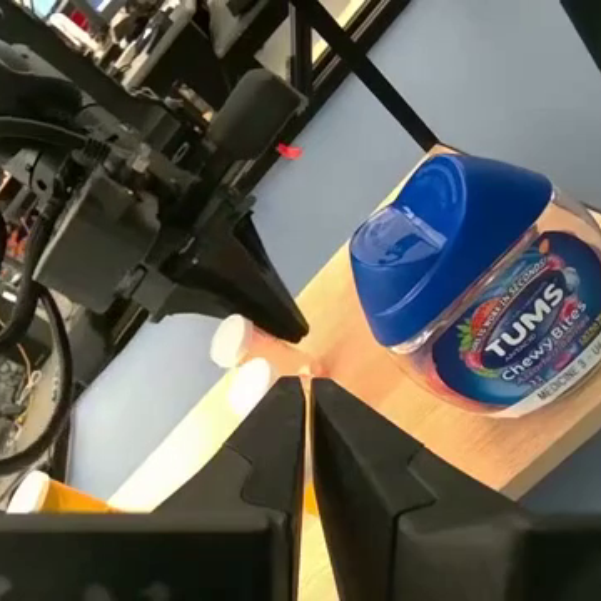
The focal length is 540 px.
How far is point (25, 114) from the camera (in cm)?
22.4
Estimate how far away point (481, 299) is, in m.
0.16
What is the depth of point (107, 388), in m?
0.67
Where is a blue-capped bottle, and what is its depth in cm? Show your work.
Position in the image: (488, 272)
Edges: (406, 369), (574, 201)
Apparent size = sqrt((574 - 406)**2 + (369 - 201)**2) = 238 px
True size ~ 7.3 cm
Distance from the camera = focal length * true size / apparent size = 540 * 7.3 / 238 = 16.6 cm
